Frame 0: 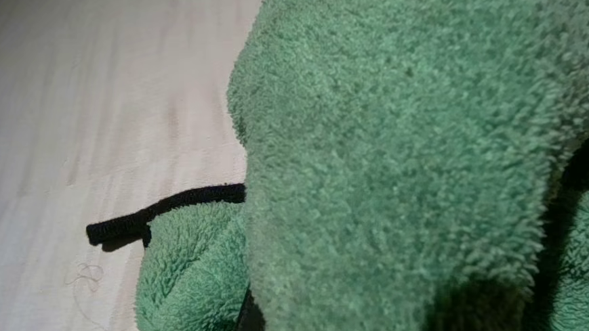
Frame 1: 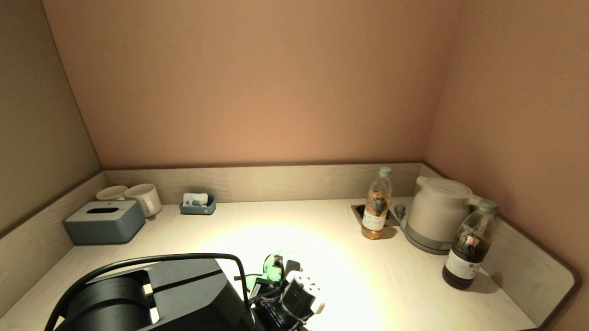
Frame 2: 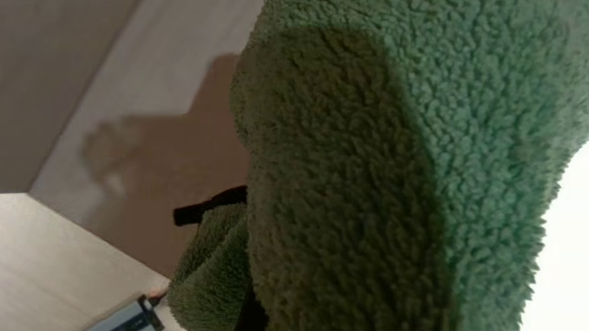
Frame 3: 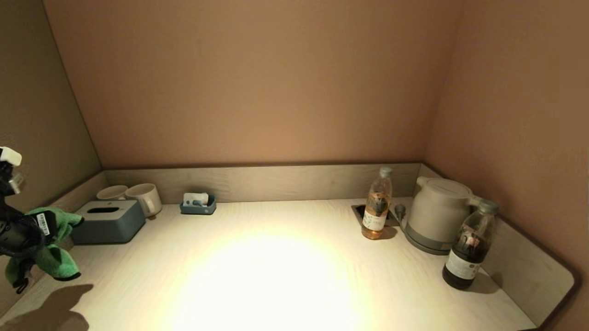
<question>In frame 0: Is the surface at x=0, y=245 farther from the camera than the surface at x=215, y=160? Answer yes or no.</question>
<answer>yes</answer>
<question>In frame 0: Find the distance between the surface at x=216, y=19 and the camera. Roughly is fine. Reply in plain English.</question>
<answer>About 0.19 m.</answer>
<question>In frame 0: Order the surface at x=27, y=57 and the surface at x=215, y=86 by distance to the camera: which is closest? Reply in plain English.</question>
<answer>The surface at x=215, y=86 is the nearer one.</answer>
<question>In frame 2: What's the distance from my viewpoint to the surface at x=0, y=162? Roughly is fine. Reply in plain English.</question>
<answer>0.27 m, roughly.</answer>
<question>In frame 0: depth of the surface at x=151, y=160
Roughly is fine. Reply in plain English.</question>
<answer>The surface at x=151, y=160 sits about 0.17 m away.</answer>
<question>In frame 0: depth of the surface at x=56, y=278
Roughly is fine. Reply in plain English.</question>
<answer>0.16 m.</answer>
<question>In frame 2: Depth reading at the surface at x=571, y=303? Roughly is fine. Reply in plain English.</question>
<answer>Around 0.30 m.</answer>
